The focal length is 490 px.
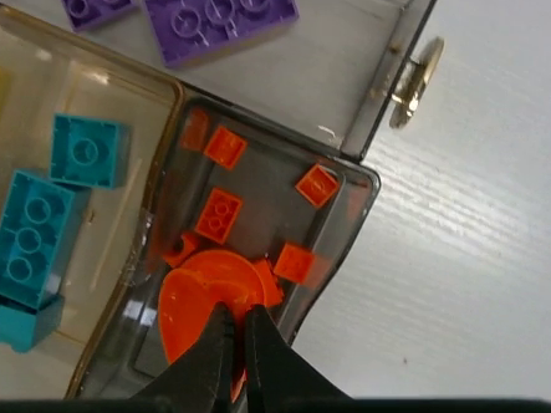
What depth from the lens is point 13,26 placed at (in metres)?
0.187

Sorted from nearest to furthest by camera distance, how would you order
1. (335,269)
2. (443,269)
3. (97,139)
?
1. (335,269)
2. (97,139)
3. (443,269)

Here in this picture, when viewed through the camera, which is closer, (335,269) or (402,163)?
(335,269)

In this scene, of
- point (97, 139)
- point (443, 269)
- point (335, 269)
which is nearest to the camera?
point (335, 269)

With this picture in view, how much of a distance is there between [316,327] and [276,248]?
0.160 ft

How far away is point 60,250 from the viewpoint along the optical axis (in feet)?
0.778

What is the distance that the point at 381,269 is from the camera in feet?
0.836

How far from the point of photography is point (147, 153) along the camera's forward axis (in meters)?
0.248

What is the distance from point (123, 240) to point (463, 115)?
18.2 cm

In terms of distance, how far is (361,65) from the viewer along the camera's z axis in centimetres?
24.3

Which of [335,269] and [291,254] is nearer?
[335,269]

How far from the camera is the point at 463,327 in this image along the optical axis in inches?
10.13

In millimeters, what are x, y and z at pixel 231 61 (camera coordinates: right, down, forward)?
(-22, -71, 244)

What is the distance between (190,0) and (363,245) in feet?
0.469

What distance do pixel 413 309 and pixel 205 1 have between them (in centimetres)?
18.1

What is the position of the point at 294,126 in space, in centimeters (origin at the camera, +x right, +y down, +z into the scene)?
(0.9, -4.0, 24.7)

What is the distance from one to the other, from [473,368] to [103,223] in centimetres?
21.0

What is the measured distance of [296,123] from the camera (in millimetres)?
247

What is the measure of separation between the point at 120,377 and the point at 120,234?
0.079 m

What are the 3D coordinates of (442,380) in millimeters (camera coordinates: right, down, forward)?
(89, 93, 261)

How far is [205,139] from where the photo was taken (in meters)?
0.239

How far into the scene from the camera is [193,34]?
0.721 ft
